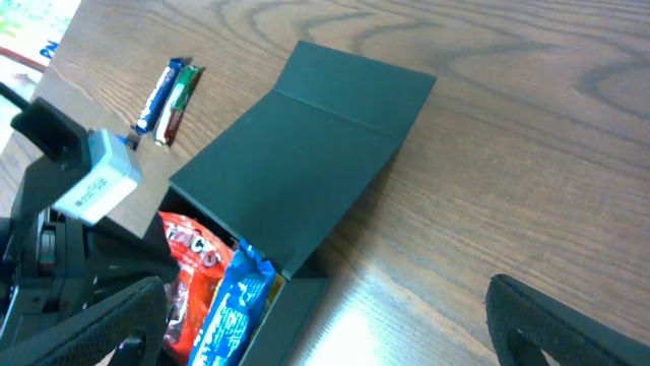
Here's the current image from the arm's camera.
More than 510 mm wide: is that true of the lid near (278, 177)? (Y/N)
N
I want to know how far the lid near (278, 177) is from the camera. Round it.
It's roughly 35 cm from the lens.
